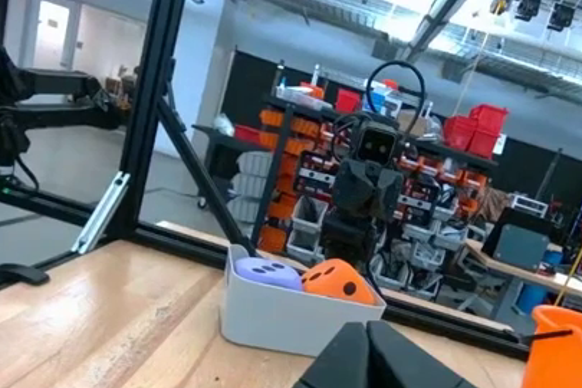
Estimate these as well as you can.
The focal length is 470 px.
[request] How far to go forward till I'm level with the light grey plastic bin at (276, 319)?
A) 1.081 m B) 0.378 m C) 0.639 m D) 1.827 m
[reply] B) 0.378 m
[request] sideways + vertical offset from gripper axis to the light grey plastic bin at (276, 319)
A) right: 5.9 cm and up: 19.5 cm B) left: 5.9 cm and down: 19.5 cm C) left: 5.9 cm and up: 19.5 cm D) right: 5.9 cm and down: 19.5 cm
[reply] B) left: 5.9 cm and down: 19.5 cm
